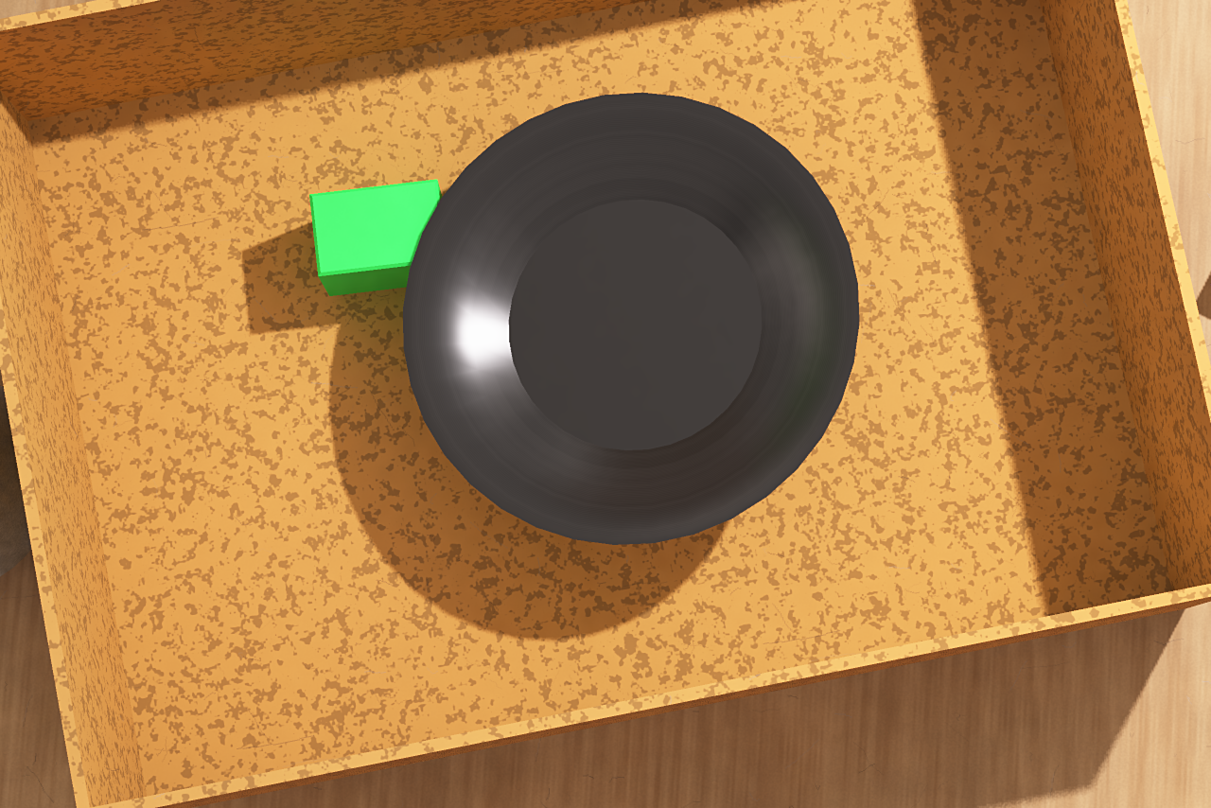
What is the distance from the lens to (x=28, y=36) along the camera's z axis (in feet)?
3.111

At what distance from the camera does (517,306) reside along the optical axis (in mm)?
1005

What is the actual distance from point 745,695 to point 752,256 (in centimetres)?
15.4

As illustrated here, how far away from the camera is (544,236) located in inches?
39.65

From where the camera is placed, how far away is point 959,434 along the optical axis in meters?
1.037

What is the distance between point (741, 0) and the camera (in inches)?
41.64

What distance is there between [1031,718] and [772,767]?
3.71 inches

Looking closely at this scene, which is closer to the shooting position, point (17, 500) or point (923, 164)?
point (17, 500)

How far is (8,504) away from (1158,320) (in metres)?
0.391

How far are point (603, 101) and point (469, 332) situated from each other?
3.64 inches

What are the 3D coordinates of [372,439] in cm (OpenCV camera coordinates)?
(-8.4, 1.3, 103.7)

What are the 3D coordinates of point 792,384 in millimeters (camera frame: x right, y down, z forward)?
(63, -7, 977)

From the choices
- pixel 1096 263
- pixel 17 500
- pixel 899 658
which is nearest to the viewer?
pixel 899 658

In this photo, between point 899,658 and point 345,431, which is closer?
point 899,658

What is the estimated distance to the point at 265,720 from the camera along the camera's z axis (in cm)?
102.4

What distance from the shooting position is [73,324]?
3.419 feet

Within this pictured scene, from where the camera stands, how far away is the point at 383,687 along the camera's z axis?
1025 millimetres
